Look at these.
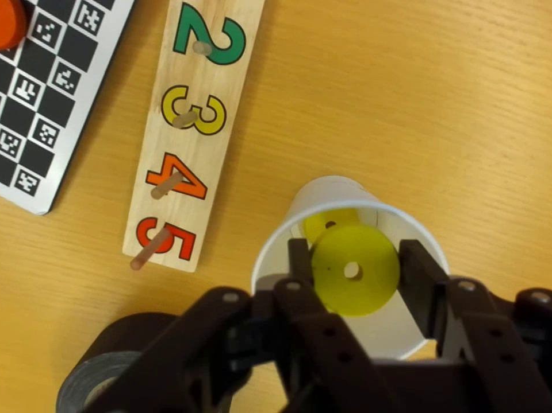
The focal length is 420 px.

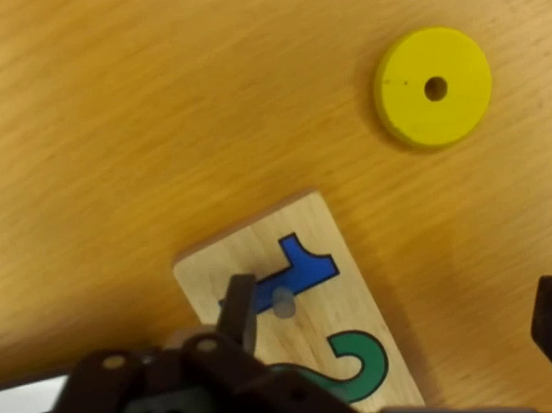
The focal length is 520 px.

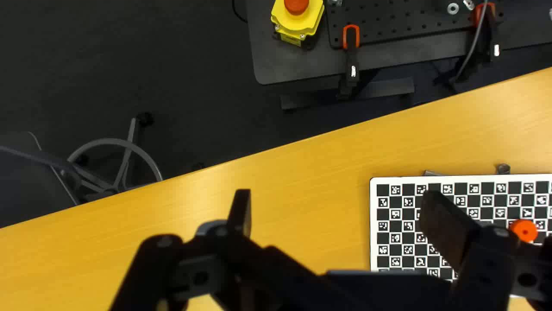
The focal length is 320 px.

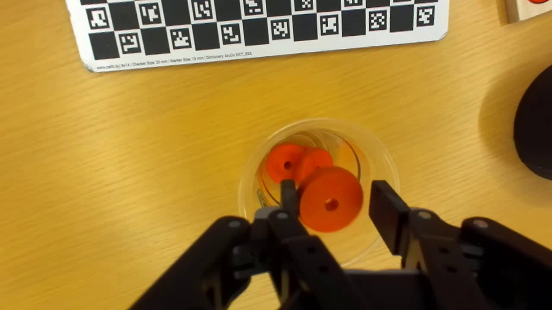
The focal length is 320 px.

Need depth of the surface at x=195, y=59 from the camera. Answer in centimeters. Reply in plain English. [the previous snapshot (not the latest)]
In camera coordinates, the surface at x=195, y=59 has a depth of 167.4 cm.
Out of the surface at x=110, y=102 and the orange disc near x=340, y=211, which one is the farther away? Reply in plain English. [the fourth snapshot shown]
Of the surface at x=110, y=102 and the orange disc near x=340, y=211, the one farther from the camera is the surface at x=110, y=102.
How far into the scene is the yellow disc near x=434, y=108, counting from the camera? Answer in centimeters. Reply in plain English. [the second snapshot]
The yellow disc near x=434, y=108 is at a depth of 16.3 cm.
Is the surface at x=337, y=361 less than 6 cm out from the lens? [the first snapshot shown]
no
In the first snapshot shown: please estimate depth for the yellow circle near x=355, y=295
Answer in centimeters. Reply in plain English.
The yellow circle near x=355, y=295 lies at roughly 17.2 cm from the camera.
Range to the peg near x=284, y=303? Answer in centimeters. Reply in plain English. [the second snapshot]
From where the picture was taken, the peg near x=284, y=303 is about 16.2 cm away.
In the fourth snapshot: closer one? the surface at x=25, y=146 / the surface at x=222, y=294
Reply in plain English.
Comparing the surface at x=25, y=146 and the surface at x=222, y=294, the smaller distance from the camera belongs to the surface at x=222, y=294.
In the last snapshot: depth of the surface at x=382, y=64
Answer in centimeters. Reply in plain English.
The surface at x=382, y=64 has a depth from the camera of 27.2 cm.
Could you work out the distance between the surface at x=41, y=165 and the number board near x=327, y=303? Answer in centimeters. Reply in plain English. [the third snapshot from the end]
Taking depth into account, the surface at x=41, y=165 and the number board near x=327, y=303 are 10.3 cm apart.
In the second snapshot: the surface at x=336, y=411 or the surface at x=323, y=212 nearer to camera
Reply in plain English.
Weighing the surface at x=336, y=411 against the surface at x=323, y=212 for camera distance, the nearer is the surface at x=336, y=411.
